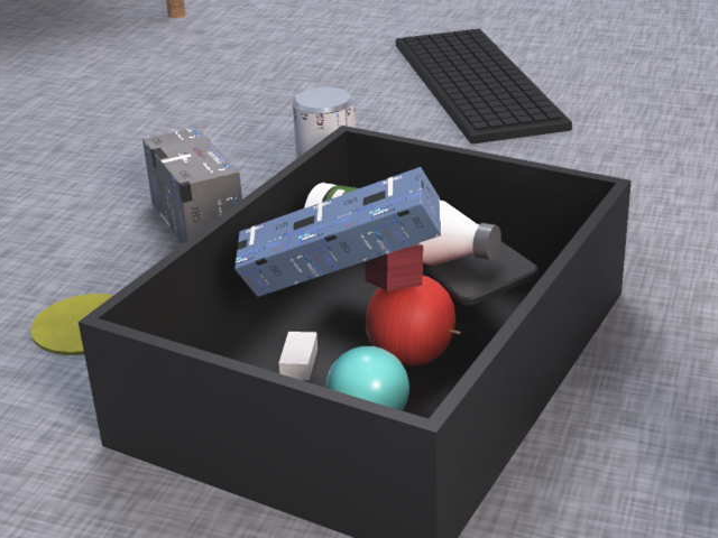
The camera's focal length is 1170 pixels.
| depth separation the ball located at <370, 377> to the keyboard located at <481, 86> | 24.3 in |
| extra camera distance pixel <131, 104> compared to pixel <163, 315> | 23.7 in |
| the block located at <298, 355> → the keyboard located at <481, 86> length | 25.1 in |
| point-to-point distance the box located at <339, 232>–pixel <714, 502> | 13.7 in |
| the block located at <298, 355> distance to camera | 39.8 in |
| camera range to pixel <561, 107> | 59.1 in |
